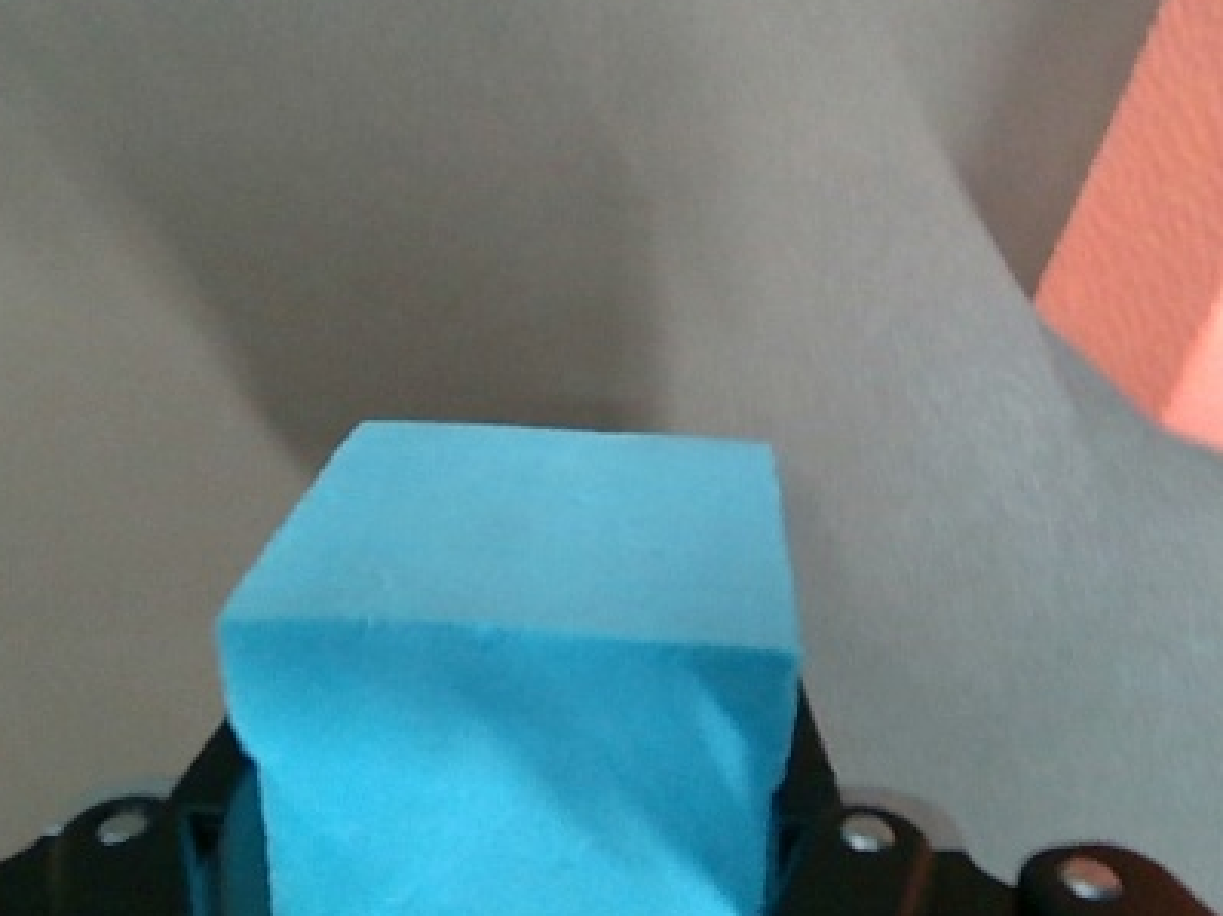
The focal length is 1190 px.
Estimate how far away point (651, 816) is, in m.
0.122
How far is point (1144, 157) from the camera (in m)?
0.184
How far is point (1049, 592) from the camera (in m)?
0.228
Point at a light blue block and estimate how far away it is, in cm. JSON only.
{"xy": [510, 647], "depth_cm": 11.8}
